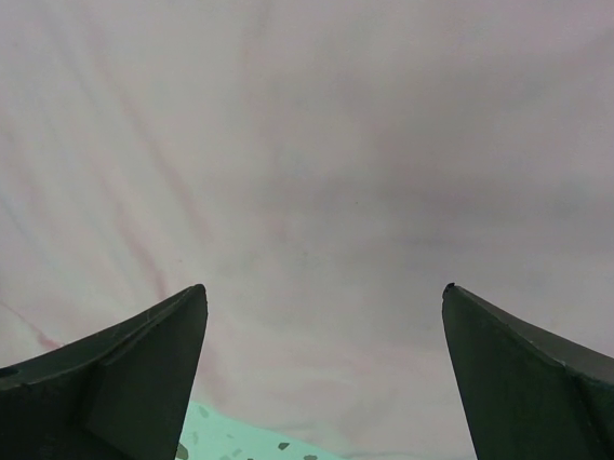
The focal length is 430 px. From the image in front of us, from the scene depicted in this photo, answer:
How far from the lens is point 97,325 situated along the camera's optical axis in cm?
30.1

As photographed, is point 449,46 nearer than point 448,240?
Yes

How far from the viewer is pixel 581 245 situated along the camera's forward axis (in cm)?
18.5

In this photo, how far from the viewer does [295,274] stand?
0.237 meters

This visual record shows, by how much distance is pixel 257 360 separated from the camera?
267 millimetres

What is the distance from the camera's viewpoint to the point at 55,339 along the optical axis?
1.050ft

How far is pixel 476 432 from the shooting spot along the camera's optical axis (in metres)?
0.113

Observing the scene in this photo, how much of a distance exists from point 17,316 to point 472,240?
0.328 m

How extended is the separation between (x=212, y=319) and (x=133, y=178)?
0.096 meters

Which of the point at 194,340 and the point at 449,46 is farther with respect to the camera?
the point at 449,46

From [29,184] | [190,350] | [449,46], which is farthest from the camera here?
[29,184]

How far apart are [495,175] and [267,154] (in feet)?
0.359

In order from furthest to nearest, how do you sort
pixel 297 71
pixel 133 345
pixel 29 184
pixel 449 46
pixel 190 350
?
1. pixel 29 184
2. pixel 297 71
3. pixel 449 46
4. pixel 190 350
5. pixel 133 345

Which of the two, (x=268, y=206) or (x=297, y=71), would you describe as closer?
(x=297, y=71)

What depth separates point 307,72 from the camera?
7.78 inches

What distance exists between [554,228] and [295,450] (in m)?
0.217

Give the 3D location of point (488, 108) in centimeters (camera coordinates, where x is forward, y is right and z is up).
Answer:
(17.9, 7.7, 5.2)

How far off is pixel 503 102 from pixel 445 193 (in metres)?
0.046

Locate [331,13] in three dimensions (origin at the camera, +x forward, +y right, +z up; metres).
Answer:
(0.186, 0.011, 0.094)

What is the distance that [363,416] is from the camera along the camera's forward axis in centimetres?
25.6

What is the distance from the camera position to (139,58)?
0.222 meters

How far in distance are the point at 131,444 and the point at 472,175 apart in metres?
0.166

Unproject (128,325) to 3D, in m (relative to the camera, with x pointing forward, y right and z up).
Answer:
(0.105, -0.044, -0.023)
